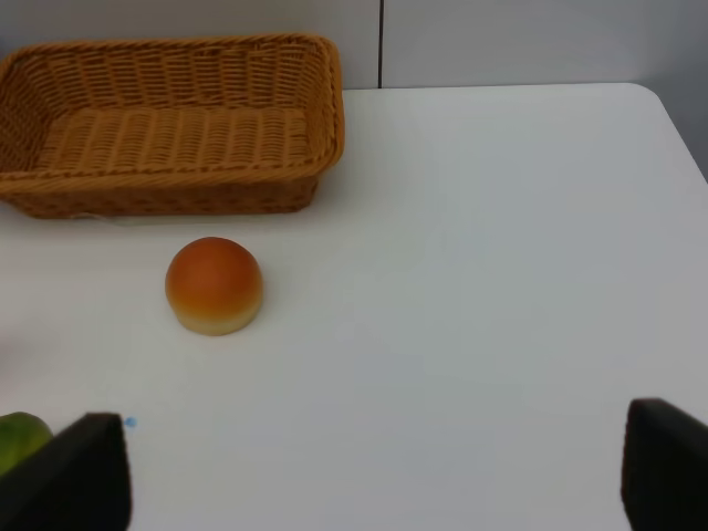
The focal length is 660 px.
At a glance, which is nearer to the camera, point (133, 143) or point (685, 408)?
point (685, 408)

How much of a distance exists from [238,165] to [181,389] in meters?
0.166

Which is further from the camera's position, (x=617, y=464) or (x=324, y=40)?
(x=324, y=40)

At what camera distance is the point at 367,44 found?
0.641 metres

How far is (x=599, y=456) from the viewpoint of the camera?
40.2 centimetres

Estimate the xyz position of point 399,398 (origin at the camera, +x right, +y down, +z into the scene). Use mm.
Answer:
(30, 83, 431)

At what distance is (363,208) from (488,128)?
16.3 centimetres

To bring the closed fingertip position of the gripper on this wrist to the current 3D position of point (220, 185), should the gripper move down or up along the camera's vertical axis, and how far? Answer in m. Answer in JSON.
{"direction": "up", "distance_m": 0.093}

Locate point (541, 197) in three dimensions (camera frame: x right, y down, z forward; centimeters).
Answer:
(15.9, -6.1, 56.3)

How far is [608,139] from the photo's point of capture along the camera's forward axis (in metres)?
0.616

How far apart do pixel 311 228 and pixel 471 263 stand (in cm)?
13.2

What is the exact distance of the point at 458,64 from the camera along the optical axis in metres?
0.663

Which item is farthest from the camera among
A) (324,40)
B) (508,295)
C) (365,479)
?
(324,40)

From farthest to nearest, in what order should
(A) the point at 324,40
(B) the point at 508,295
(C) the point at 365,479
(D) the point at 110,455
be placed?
1. (A) the point at 324,40
2. (B) the point at 508,295
3. (C) the point at 365,479
4. (D) the point at 110,455

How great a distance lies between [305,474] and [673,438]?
12.57 inches

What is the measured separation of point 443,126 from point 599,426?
328 mm

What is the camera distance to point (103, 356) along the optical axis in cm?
45.7

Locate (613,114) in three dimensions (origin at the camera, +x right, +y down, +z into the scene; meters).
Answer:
(0.249, -0.149, 0.644)

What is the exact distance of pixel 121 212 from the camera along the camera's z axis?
0.538 m

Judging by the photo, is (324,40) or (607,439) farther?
(324,40)

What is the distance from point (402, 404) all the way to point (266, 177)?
0.189 m

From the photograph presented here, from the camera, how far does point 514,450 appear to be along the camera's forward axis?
0.405 m

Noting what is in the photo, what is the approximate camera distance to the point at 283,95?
63.5 centimetres

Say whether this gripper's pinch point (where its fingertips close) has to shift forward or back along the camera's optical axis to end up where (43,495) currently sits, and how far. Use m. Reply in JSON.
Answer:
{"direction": "back", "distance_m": 0.029}

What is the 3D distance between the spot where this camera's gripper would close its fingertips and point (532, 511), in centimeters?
29.7

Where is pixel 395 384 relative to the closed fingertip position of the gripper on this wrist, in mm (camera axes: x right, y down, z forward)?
(23, 44, 319)

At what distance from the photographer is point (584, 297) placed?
1.602 ft
